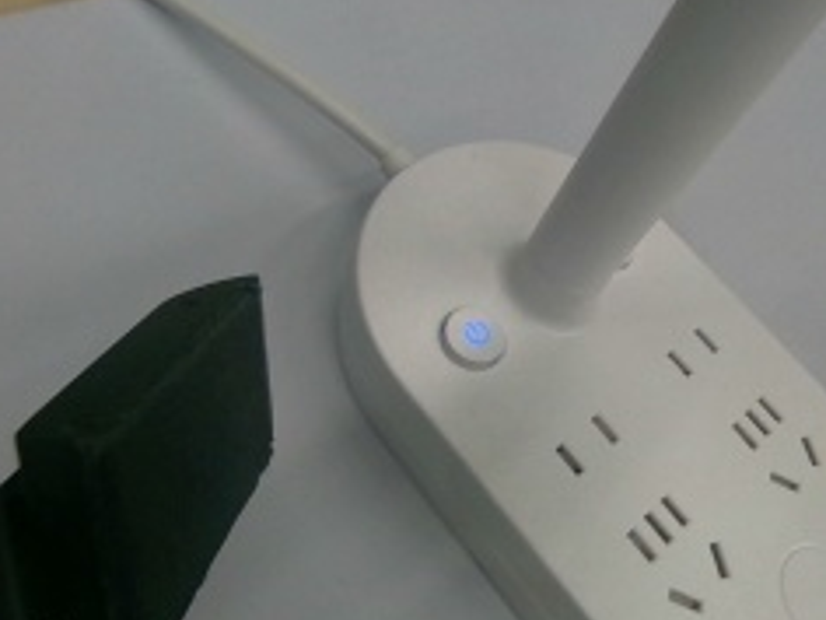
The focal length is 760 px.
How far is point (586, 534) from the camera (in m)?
0.167
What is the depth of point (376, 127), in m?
0.230
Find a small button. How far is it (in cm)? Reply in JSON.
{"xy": [474, 338], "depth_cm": 18.2}
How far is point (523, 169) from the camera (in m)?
0.219
